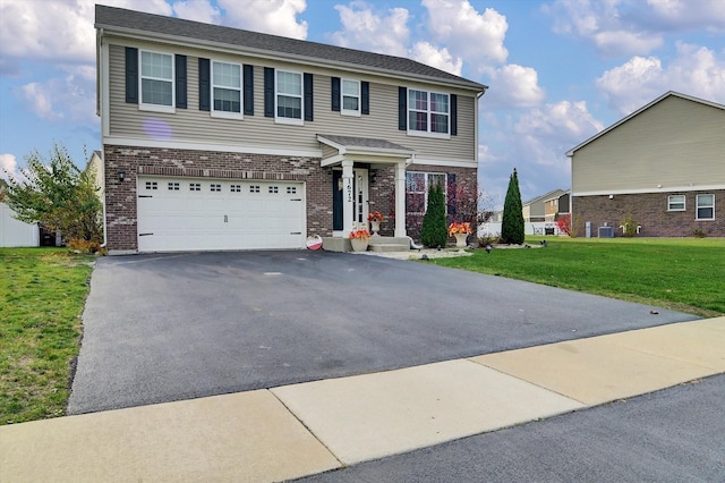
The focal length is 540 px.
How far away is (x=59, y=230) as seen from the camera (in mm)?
18469

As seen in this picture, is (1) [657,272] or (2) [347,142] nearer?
(1) [657,272]

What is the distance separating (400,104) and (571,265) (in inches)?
364

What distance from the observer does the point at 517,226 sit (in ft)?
62.7

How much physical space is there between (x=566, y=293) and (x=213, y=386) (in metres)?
6.73

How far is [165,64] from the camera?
15.6m

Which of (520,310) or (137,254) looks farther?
(137,254)

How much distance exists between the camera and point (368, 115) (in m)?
18.7

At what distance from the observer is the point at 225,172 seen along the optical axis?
53.5 feet

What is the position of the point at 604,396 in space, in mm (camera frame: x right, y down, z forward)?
(1925, 1231, 4293)

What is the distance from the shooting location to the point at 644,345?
5918 mm

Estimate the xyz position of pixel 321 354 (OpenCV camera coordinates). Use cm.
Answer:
(-41, 111, 532)

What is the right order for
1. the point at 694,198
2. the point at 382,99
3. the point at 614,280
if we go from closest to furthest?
the point at 614,280 → the point at 382,99 → the point at 694,198

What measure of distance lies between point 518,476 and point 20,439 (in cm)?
296

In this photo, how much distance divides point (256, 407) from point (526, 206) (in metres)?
72.1

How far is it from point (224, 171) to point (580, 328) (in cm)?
1221

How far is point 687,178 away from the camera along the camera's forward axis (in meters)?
29.0

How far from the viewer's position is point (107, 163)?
14945 millimetres

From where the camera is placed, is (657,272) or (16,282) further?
(657,272)

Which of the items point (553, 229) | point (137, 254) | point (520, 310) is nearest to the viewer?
point (520, 310)

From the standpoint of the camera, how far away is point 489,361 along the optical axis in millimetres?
5227

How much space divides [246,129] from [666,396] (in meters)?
14.5

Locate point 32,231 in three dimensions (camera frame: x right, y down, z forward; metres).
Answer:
(-13.98, -0.41, 22.83)
